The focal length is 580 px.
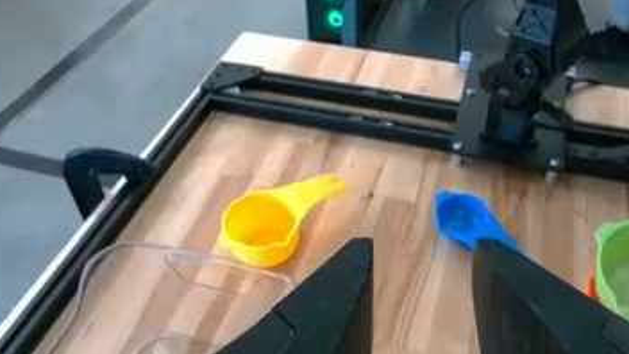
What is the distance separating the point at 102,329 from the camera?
0.526 m

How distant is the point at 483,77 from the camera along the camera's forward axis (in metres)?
0.595

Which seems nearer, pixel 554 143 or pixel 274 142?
pixel 554 143

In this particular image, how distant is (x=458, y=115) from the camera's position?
0.676m

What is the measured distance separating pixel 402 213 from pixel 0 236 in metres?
1.578

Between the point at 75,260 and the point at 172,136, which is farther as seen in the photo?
the point at 172,136

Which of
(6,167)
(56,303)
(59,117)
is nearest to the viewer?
(56,303)

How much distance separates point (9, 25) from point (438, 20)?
195.7 centimetres

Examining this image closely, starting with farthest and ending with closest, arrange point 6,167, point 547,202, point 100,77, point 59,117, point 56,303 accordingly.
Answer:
point 100,77
point 59,117
point 6,167
point 547,202
point 56,303

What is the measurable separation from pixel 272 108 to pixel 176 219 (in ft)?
0.618

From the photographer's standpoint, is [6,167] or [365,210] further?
[6,167]

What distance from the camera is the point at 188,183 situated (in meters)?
0.656

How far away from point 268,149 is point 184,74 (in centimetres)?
184.0

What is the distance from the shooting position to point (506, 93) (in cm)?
59.3

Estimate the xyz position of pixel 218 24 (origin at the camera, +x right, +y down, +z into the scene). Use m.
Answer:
(-0.436, -0.710, 2.733)

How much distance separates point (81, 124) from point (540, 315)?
2.321m

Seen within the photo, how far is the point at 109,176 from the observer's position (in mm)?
649

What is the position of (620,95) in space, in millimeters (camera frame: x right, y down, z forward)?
(406, -108, 724)

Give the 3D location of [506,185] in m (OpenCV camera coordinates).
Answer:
(0.214, 0.009, 0.624)

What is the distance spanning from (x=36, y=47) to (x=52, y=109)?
0.515m

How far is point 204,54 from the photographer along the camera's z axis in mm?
2532

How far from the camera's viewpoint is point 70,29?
2.752m

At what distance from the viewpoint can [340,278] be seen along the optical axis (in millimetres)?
87
